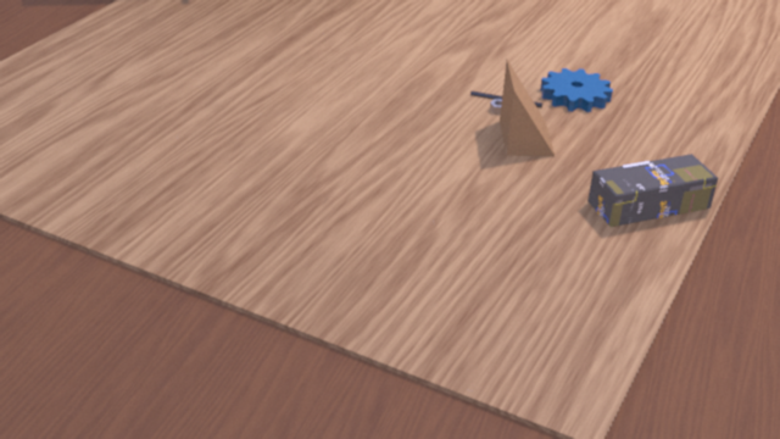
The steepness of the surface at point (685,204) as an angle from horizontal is 90 degrees.
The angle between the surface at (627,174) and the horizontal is 0 degrees.
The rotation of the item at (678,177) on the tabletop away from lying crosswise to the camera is 20 degrees.
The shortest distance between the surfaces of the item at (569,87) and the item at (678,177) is 90 mm.
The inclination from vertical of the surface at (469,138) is 90 degrees.
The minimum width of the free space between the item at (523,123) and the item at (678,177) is 48 mm.
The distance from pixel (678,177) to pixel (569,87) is 131 mm.
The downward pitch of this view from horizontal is 35 degrees.
